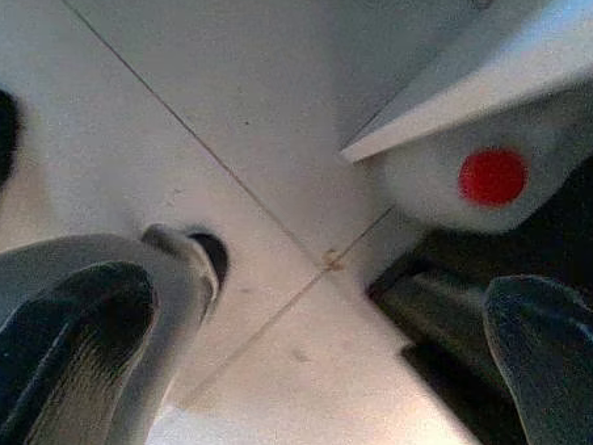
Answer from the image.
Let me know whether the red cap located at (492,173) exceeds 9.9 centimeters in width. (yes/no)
no
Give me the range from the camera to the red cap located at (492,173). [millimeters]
382 millimeters from the camera.
